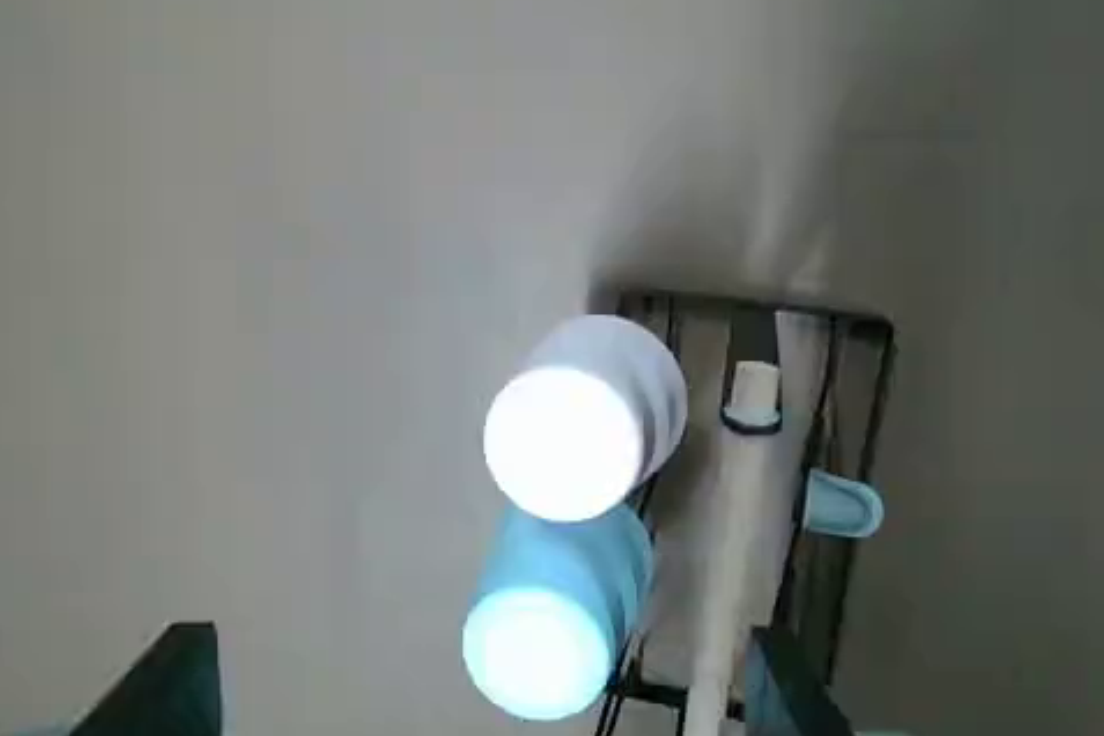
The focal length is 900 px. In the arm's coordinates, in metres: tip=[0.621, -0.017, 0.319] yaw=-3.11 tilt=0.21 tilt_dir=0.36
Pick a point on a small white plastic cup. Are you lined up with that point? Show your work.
Small white plastic cup: at (586, 424)
Where the gripper would land: (611, 407)
Offset right in the picture ≈ -0.008 m
Offset up in the picture ≈ -0.006 m
Picture right, in the arm's axes = (cos(yaw), sin(yaw)) = (cos(-3.11), sin(-3.11)) = (-1.000, -0.032)
Picture up, in the arm's axes = (-sin(yaw), cos(yaw)) = (0.032, -1.000)
Move = offset right × picture right + offset up × picture up = -0.008 × (-1.000, -0.032) + (-0.006) × (0.032, -1.000) = (0.008, 0.006) m
Target = tip + move = (0.621, -0.017) + (0.008, 0.006) = (0.629, -0.011) m
Distance to move = √(0.008² + 0.006²) = 0.010 m
Lined up (within 0.02 m)? 0.010 < 0.02, so yes
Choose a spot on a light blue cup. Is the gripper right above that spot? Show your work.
Light blue cup: at (556, 609)
Where the gripper would land: (611, 407)
Offset right in the picture ≈ -0.018 m
Offset up in the picture ≈ -0.077 m
Picture right, in the arm's axes = (cos(yaw), sin(yaw)) = (cos(-3.11), sin(-3.11)) = (-1.000, -0.032)
Picture up, in the arm's axes = (-sin(yaw), cos(yaw)) = (0.032, -1.000)
Move = offset right × picture right + offset up × picture up = -0.018 × (-1.000, -0.032) + (-0.077) × (0.032, -1.000) = (0.016, 0.078) m
Target = tip + move = (0.621, -0.017) + (0.016, 0.078) = (0.637, 0.061) m
Distance to move = √(0.016² + 0.078²) = 0.080 m
Lined up (within 0.02 m)? 0.080 ≥ 0.02, so no
